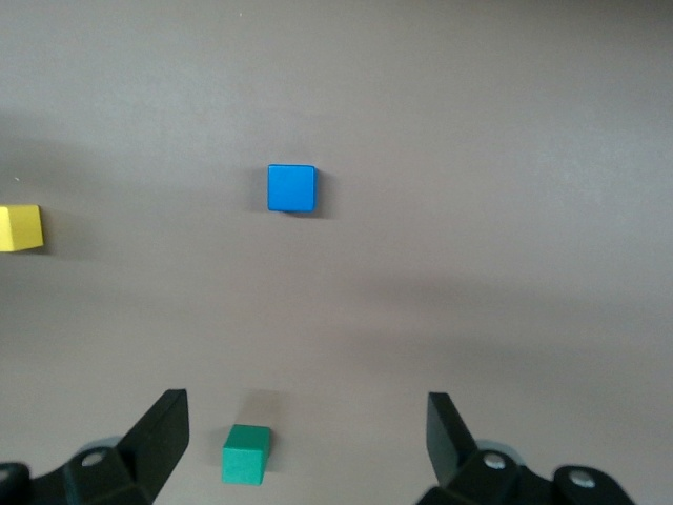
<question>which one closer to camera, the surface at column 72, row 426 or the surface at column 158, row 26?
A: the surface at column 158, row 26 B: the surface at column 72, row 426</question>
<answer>A</answer>
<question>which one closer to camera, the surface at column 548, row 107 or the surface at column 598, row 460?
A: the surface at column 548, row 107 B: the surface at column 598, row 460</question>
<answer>A</answer>
